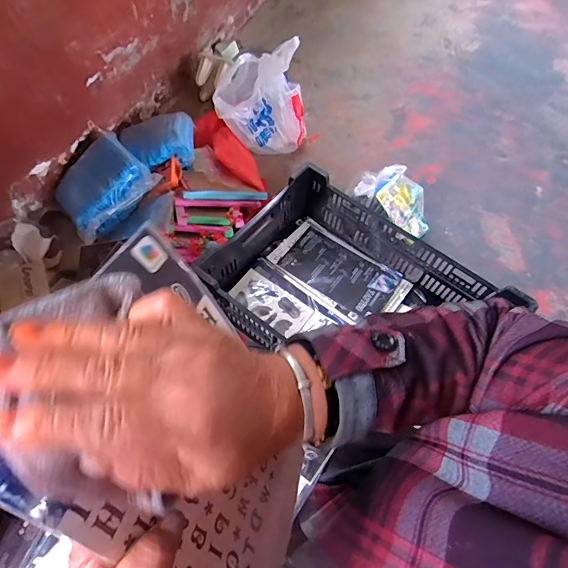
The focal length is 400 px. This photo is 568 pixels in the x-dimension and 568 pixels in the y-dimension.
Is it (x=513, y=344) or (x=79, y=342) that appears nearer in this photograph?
(x=79, y=342)

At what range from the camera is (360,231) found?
3.341 ft

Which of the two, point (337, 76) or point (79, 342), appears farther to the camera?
point (337, 76)

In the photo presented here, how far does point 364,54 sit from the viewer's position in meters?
1.623

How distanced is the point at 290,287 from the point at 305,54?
116.5 centimetres

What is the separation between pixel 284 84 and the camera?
46.87 inches

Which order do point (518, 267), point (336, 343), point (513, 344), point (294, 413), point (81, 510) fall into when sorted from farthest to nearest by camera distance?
point (518, 267) → point (513, 344) → point (336, 343) → point (294, 413) → point (81, 510)

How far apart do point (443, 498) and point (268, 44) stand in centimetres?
173.6

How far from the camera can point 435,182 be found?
1243 mm

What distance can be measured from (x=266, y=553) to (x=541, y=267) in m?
1.096

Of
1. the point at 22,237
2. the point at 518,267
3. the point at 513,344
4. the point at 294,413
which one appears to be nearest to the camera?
the point at 294,413

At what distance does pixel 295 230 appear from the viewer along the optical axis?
42.72 inches

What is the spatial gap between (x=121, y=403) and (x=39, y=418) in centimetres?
3.0

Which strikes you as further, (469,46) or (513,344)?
(469,46)

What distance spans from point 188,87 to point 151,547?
1.438 meters

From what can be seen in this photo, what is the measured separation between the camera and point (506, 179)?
123.4cm

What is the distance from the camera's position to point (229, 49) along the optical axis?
143.9cm

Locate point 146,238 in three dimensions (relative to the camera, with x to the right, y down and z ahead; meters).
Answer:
(-0.087, -0.028, 0.252)

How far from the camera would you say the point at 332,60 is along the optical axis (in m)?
1.633

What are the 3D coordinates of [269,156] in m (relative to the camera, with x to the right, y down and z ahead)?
(-0.043, -0.383, 1.232)

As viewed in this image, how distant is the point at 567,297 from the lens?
3.393 ft

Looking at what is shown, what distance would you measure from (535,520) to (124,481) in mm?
210

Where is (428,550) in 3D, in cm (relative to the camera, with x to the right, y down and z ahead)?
(8.4, 15.6, 22.1)
